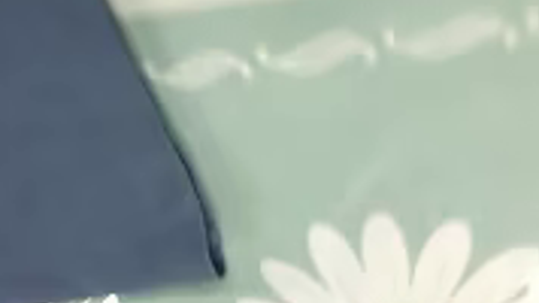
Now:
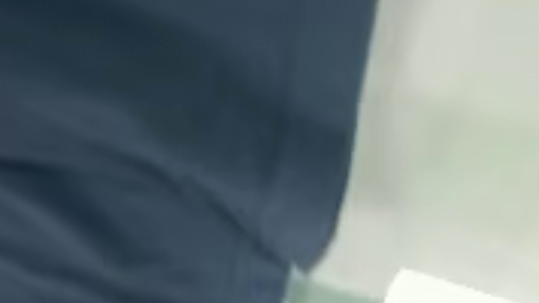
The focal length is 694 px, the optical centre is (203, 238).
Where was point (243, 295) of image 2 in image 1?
out of view
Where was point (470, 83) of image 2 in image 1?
out of view
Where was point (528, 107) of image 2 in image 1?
out of view
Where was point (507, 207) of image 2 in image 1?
out of view
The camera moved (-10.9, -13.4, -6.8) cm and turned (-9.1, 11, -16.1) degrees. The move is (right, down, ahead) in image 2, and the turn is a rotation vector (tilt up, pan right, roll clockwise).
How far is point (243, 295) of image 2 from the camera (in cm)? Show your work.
In image 1: out of view, so can't triangulate
Depth by eye ~ 27.6 cm
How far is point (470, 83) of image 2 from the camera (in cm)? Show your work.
In image 1: out of view, so can't triangulate
Depth by eye ~ 20.3 cm
